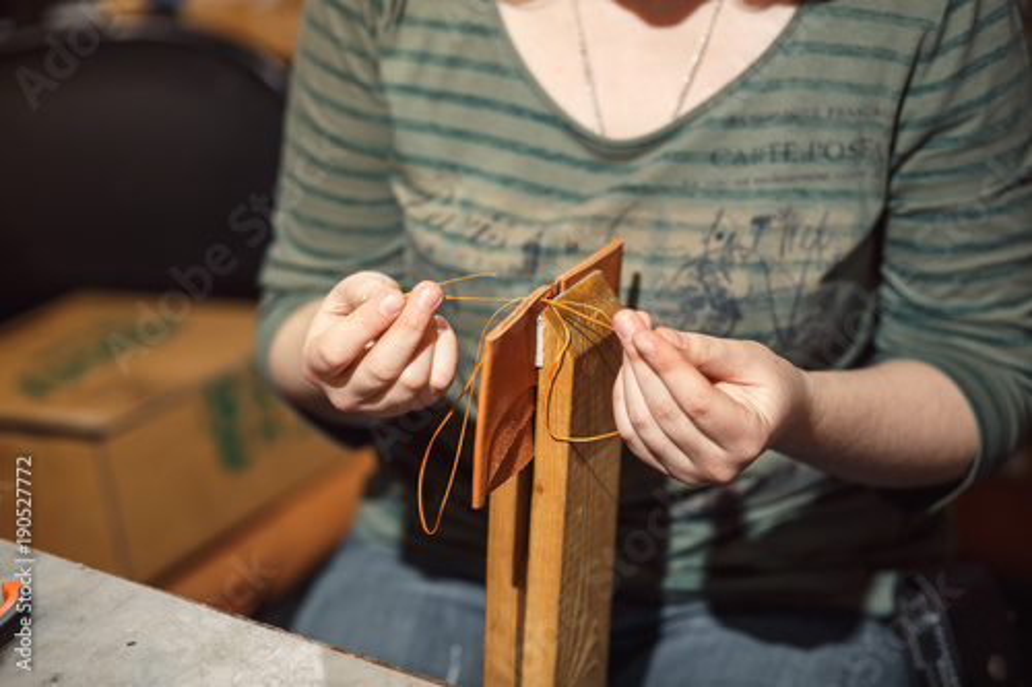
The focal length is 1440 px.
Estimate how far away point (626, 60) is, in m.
1.008
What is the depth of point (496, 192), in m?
1.015
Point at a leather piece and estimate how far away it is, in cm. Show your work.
Location: (521, 378)
Opposite edges: (473, 506), (614, 240)
Span in the image = √((614 - 473)² + (506 - 240)²) = 301 px
Physical span ≈ 16.2 cm
Distance from the camera = focal length × physical span / span in the image = 1440 × 16.2 / 301 = 77.5 cm
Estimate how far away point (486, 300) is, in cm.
99.0
